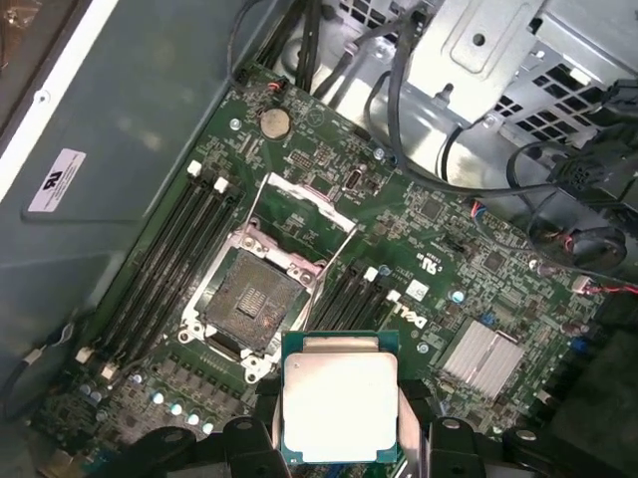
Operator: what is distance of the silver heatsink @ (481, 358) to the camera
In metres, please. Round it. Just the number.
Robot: 0.27
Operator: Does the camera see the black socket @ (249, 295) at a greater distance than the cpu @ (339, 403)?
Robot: yes
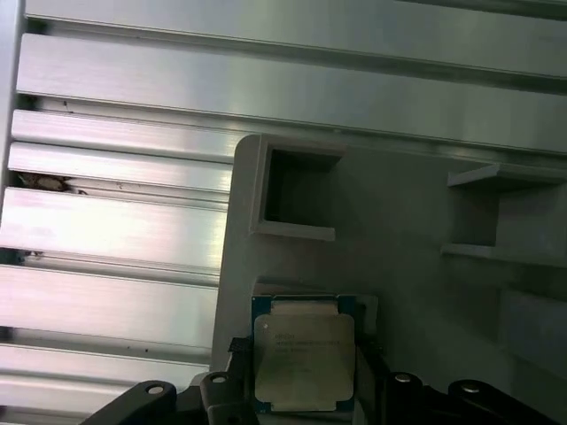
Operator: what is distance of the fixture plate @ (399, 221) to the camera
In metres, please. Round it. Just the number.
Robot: 0.17
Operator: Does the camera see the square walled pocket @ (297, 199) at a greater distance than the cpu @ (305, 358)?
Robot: yes
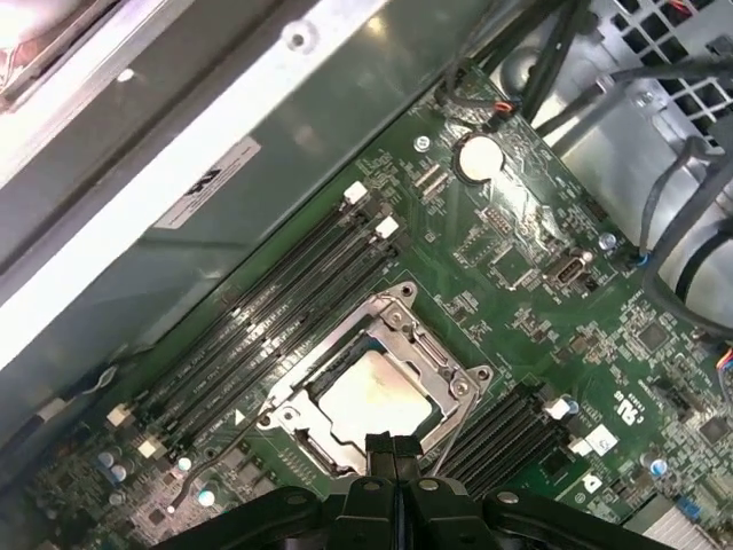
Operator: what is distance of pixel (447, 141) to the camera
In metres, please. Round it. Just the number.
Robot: 0.22
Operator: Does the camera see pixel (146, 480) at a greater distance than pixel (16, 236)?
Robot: yes
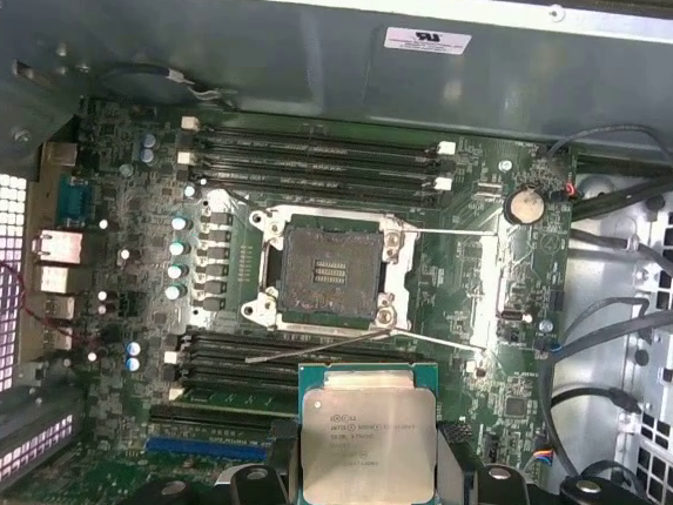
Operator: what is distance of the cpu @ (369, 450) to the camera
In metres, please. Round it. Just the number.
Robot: 0.14
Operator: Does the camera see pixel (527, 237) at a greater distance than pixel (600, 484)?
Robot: yes
